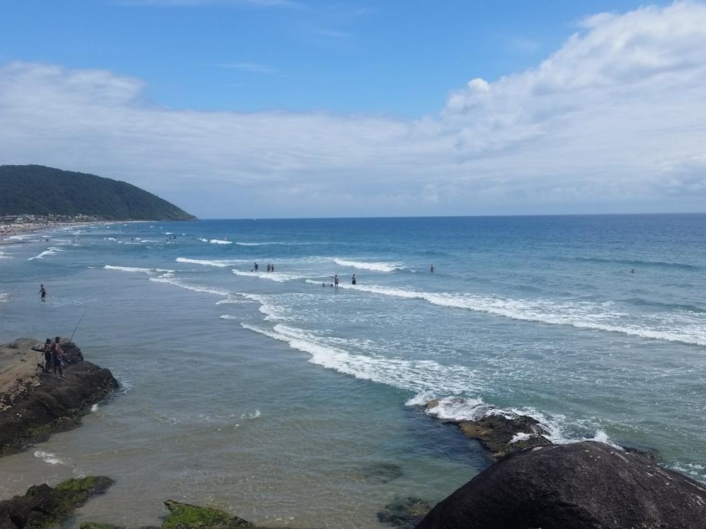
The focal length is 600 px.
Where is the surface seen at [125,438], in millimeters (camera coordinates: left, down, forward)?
(5892, 4517, 15578)

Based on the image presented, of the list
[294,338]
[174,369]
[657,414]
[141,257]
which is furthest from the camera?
[141,257]

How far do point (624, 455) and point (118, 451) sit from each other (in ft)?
37.9

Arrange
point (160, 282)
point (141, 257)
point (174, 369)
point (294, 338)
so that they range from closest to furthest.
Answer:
point (174, 369) → point (294, 338) → point (160, 282) → point (141, 257)

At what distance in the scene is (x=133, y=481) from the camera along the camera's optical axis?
1306cm

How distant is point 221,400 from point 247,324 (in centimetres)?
1242

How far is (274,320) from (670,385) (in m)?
19.2

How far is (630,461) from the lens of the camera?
8.37 metres

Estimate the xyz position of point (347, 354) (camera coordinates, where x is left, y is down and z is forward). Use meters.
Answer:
(0.24, 3.66, 24.27)

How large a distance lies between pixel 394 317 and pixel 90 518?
22.7m

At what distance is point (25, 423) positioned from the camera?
52.6 ft

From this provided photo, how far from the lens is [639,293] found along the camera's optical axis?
38.7 metres

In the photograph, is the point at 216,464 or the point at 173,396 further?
the point at 173,396

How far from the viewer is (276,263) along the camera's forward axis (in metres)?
68.6

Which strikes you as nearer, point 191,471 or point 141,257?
point 191,471

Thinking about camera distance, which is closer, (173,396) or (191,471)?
(191,471)

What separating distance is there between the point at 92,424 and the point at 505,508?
503 inches

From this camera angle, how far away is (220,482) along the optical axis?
1301 centimetres

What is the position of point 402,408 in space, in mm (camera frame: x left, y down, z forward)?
(-1465, 4271, 17672)

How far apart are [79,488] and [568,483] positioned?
981 centimetres

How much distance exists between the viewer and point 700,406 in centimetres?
1733

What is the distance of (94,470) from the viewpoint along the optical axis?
44.6 feet

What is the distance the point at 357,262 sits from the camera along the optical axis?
225 feet
